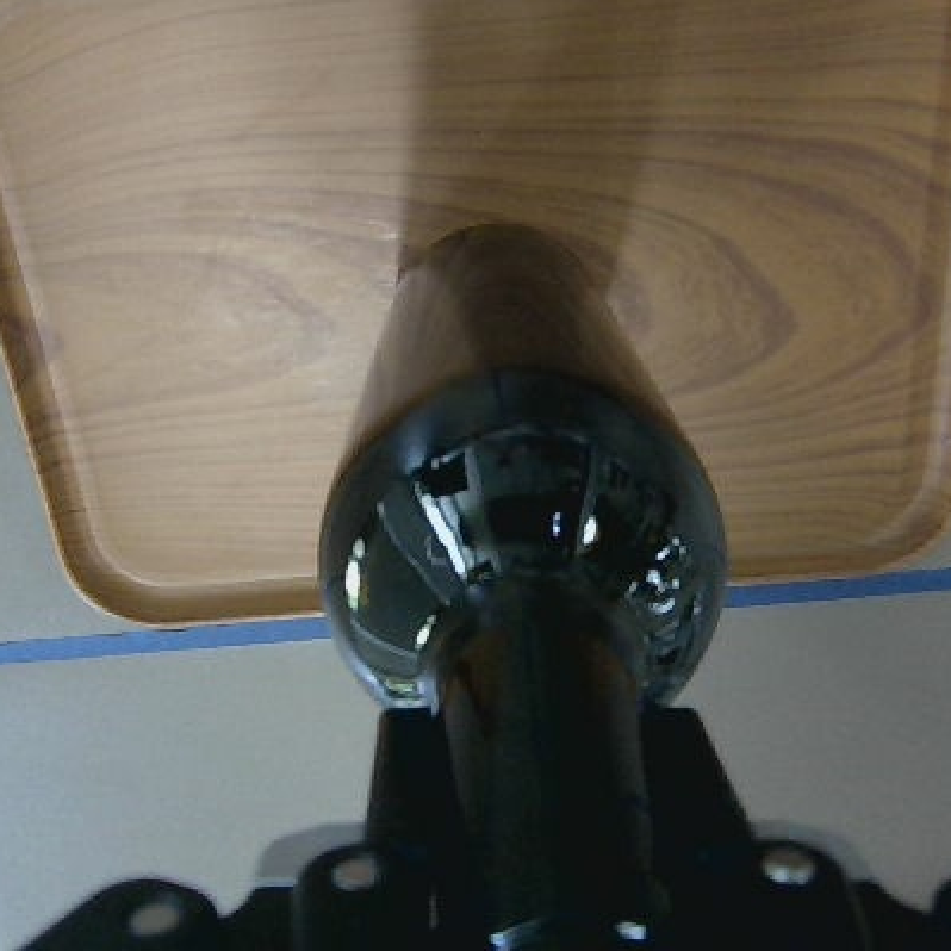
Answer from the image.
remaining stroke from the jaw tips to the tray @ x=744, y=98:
0.182 metres.
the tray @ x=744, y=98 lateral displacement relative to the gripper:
Right: 0.072 metres.
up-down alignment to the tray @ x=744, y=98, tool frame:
Up: 0.122 metres.
